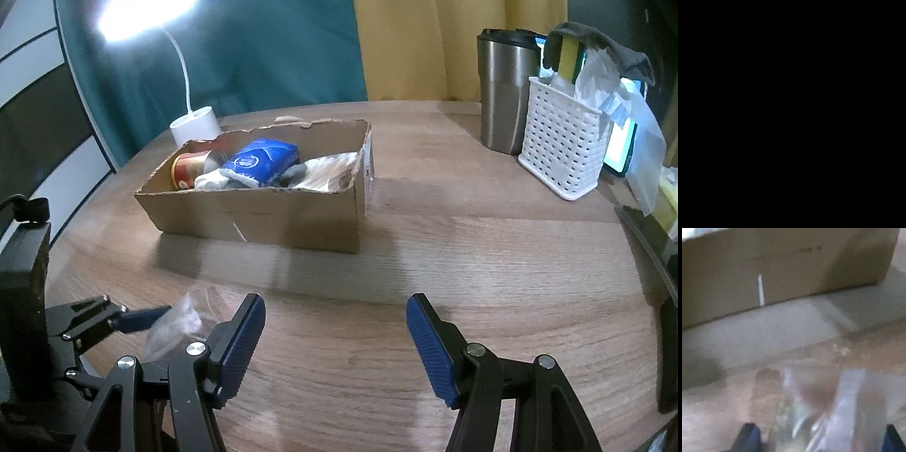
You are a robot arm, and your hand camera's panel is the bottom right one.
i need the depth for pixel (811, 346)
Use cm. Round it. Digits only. 17
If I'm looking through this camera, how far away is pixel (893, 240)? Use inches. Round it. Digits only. 7
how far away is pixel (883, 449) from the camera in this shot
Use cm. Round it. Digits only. 10
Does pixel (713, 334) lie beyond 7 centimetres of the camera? yes
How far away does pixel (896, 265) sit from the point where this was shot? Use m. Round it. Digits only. 0.24
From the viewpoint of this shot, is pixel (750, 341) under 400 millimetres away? yes
